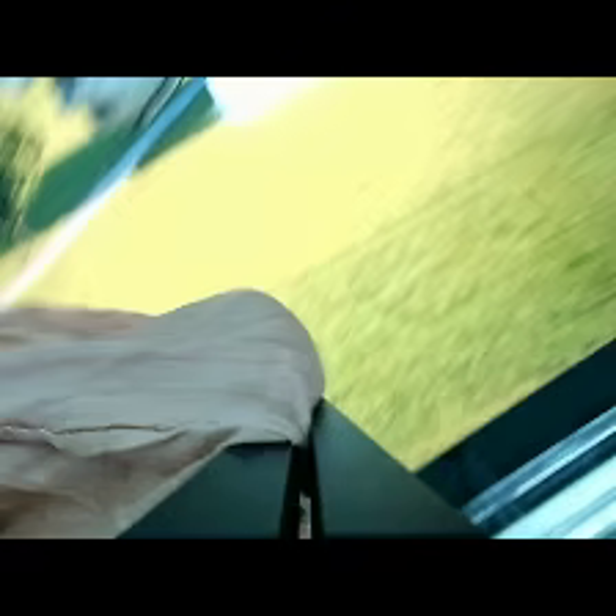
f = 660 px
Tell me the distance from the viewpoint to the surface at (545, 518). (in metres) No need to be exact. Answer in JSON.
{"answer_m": 0.36}
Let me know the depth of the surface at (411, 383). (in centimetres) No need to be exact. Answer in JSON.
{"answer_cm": 36}
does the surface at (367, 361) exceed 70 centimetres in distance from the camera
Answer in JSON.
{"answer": false}
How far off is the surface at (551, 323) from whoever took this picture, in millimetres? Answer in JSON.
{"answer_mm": 358}
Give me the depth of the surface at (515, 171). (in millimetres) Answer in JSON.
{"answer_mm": 357}
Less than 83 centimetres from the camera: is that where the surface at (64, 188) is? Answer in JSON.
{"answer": true}
